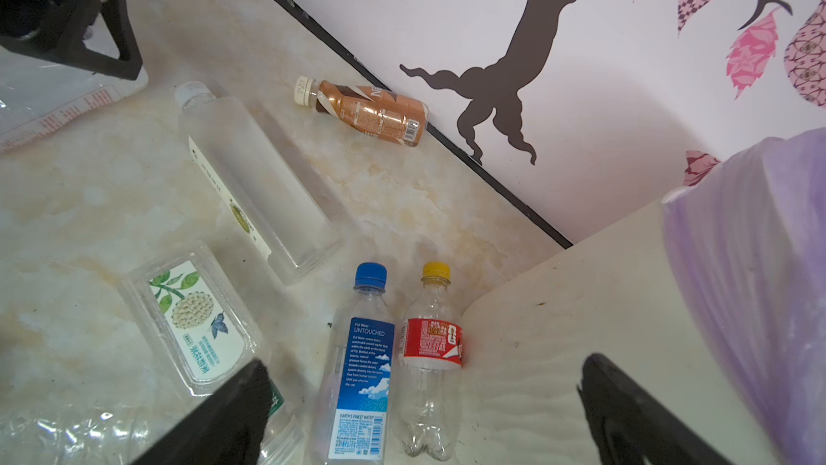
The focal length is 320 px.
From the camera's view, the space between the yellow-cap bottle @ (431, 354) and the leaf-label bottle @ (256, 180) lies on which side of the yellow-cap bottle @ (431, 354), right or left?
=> Left
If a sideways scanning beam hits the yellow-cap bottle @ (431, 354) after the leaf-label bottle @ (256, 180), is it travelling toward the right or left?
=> Right
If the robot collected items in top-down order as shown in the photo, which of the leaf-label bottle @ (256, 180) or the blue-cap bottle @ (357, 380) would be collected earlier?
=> The leaf-label bottle
